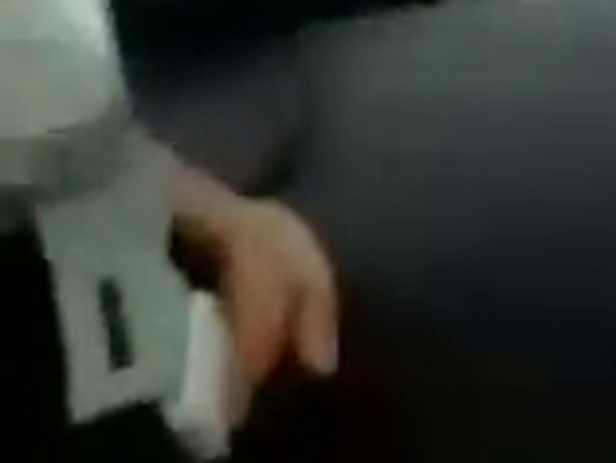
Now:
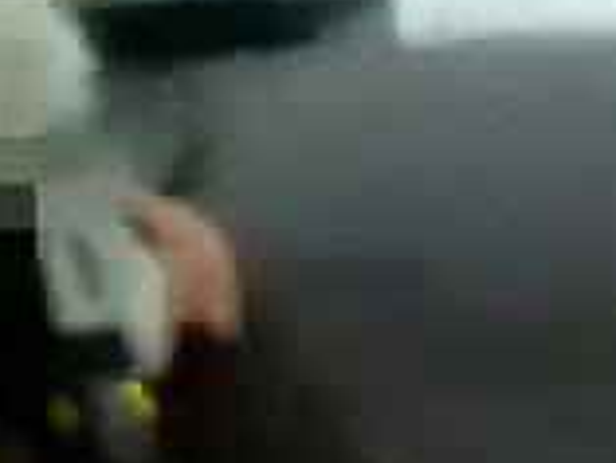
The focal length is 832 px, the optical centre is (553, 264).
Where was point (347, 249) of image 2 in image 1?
[482, 249]
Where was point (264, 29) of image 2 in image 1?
out of view
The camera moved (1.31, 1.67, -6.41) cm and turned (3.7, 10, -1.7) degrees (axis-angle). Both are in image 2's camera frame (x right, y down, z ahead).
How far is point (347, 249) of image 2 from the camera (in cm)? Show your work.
Same point in image 1: (482, 249)
Lens distortion: small
With the camera's turn undone = (482, 249) rotated by (-3.7, -10, 1.7) degrees = (332, 299)
Parallax in y = 299 − 249 = 50 px
Pixels from centre = 299 − 264 = 35 px
Depth = (focal length × move down − pixels from centre × move ahead) / parallax = (832 × 1.67 − 35 × (-6.41)) / 50 = (1389.44 − (-224.35)) / 50 = 1613.79 / 50 = 32.3 cm
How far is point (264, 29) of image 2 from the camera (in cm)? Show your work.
Same point in image 1: out of view, so can't triangulate
Estimated depth ≈ 129.9 cm
